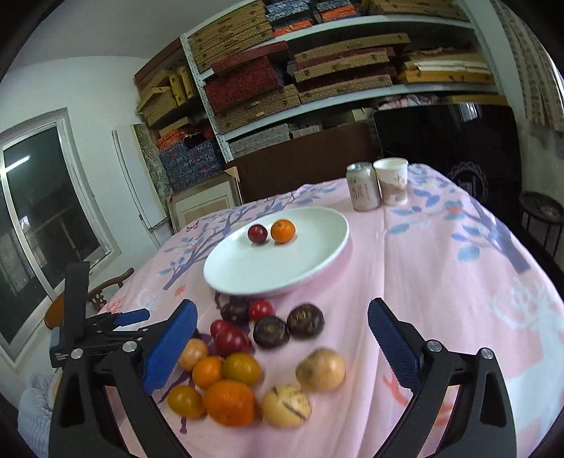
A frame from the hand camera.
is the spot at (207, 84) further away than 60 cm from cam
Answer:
yes
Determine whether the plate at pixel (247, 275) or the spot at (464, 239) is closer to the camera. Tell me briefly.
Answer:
The spot at (464, 239).
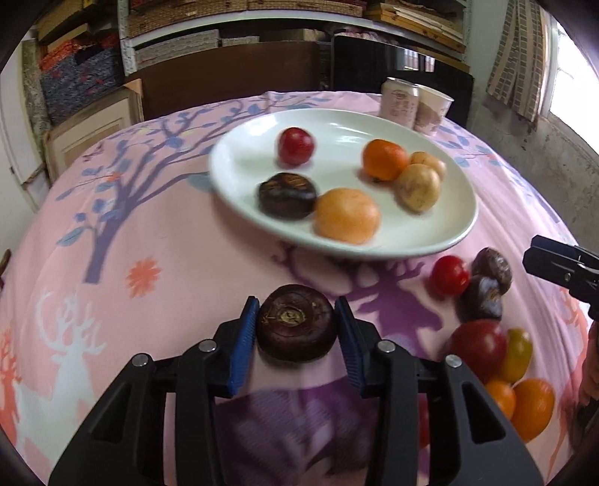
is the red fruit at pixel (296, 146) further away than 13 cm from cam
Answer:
yes
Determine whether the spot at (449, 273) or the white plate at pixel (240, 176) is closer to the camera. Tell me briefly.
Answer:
The spot at (449, 273).
